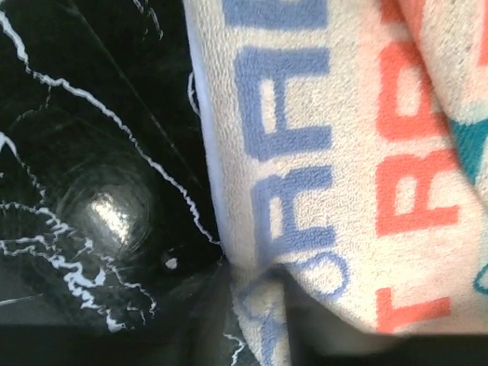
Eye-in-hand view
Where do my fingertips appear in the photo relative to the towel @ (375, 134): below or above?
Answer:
The fingertips appear below the towel @ (375, 134) in the photo.
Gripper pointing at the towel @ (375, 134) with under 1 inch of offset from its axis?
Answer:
No
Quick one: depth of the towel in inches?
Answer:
That's 5 inches.
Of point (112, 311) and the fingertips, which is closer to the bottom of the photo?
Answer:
Point (112, 311) is nearer the bottom of the photo than the fingertips.
